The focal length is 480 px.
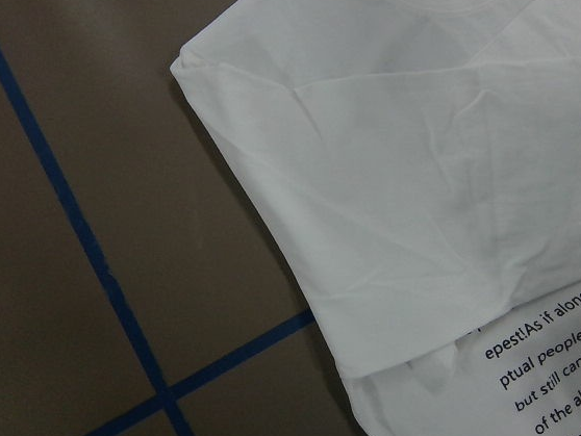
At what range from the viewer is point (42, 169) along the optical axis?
340mm

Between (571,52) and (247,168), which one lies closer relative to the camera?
(247,168)

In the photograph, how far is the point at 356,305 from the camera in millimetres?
340

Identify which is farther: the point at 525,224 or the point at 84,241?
the point at 525,224

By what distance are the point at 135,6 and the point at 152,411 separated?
0.292 meters

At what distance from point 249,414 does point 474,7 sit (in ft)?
1.184

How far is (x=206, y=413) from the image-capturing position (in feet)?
1.079

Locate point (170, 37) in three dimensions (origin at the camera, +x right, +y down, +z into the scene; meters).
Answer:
(-0.090, -0.136, 0.364)

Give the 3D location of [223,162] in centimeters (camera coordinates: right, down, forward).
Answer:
(-4.9, -4.0, 35.4)

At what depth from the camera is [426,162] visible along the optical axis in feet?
1.213

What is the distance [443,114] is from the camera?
0.377 metres

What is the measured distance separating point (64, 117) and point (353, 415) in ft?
0.965

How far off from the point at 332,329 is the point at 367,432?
7.3 centimetres

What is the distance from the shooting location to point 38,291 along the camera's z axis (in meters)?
0.329

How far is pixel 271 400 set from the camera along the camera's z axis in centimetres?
33.5

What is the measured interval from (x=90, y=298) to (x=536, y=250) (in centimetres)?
32.5

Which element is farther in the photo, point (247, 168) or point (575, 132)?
point (575, 132)

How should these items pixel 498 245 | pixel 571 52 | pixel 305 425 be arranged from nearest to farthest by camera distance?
pixel 305 425 → pixel 498 245 → pixel 571 52

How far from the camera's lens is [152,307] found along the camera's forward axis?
33.5 centimetres

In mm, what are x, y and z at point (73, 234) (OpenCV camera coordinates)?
(-150, 11, 336)

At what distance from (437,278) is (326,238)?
0.086 m

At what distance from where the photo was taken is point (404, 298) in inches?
13.53

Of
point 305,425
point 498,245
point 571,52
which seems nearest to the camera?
point 305,425
